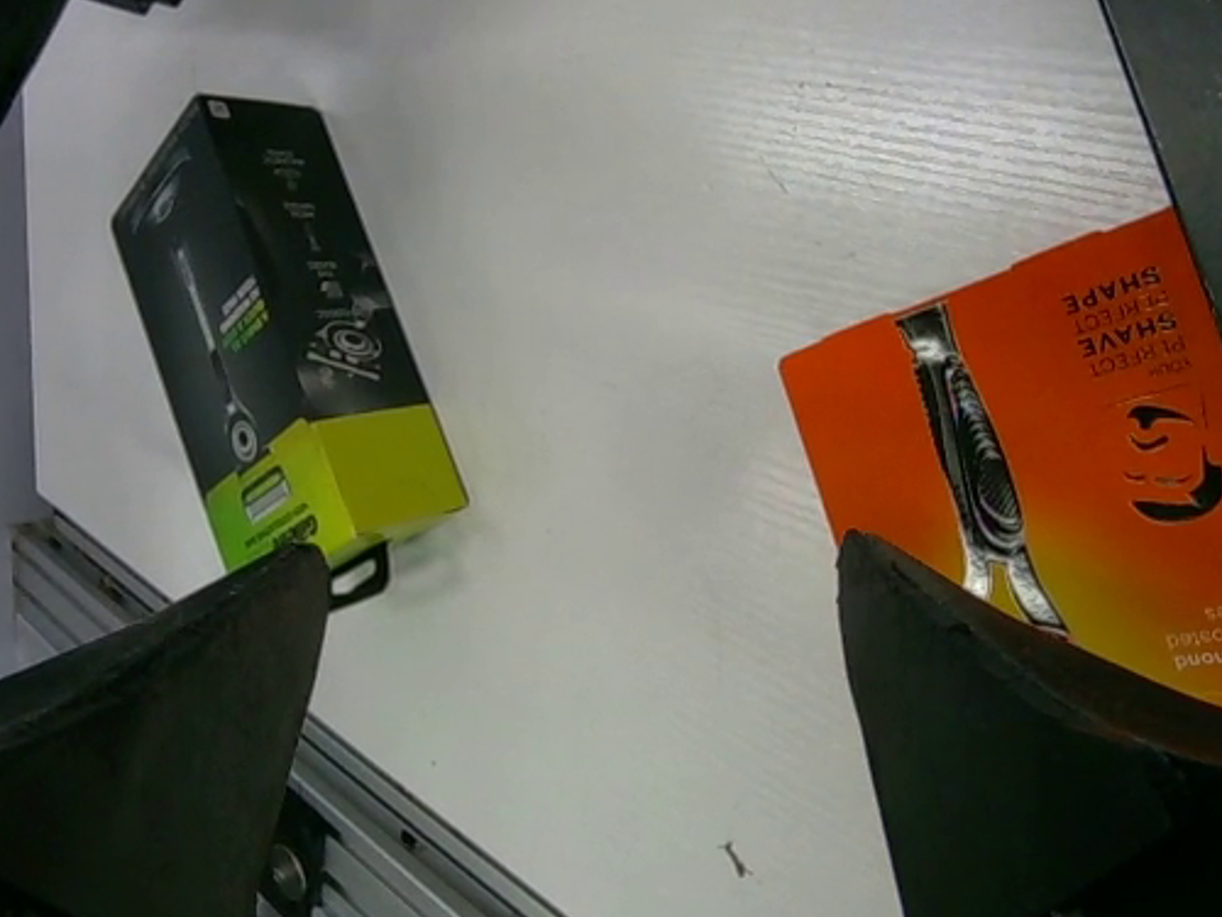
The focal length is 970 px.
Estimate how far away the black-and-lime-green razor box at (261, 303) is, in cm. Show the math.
Real size ≈ 17.7 cm
Opposite edges: (188, 109), (355, 553)
Size in the image = √((355 − 188)² + (553 − 109)²) = 474 px
Distance from the camera = focal length × real size / size in the image = 970 × 17.7 / 474 = 36.2 cm
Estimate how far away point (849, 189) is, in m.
0.26
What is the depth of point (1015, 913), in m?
0.08
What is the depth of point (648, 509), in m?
0.32
